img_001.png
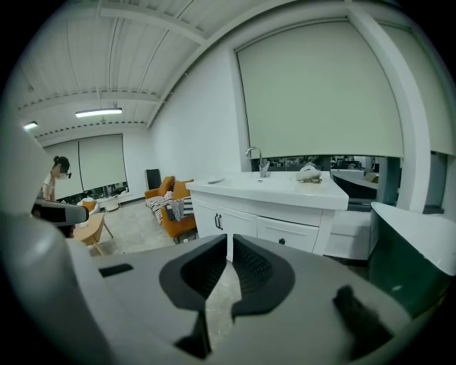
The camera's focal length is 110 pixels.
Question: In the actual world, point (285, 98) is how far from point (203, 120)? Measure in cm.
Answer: ~104.0 centimeters

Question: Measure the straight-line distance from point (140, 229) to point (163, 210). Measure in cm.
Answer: ~117.7 centimeters

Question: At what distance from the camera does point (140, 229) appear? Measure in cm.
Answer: ~154.3 centimeters

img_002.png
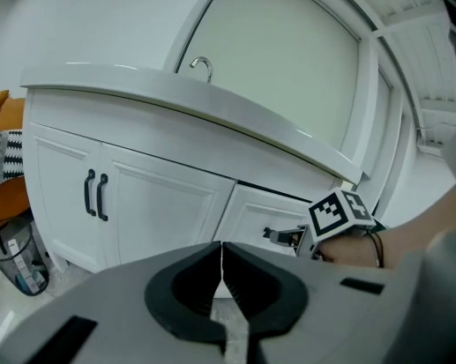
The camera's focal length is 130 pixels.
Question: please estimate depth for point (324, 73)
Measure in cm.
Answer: ~81.3 centimeters

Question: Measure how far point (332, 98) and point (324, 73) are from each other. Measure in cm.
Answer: ~24.0 centimeters

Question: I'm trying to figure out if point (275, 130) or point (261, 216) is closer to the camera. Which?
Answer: point (275, 130)

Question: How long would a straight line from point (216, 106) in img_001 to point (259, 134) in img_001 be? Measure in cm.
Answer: ~65.2 centimeters

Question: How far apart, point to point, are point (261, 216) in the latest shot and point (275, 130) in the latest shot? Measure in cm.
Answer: ~20.9 centimeters

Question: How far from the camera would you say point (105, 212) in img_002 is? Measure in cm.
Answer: ~24.6 centimeters

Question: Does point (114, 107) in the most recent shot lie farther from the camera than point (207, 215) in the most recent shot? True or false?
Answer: false

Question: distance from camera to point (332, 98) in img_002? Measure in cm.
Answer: ~91.0 centimeters

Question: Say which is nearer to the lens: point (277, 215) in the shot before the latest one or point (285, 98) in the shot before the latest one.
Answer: point (277, 215) in the shot before the latest one

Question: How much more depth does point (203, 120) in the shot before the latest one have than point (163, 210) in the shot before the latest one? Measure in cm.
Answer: ~29.0 centimeters

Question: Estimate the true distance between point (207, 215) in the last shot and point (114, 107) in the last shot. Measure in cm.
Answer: ~29.4 centimeters

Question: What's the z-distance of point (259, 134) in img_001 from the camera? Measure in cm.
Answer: ~109.0 centimeters

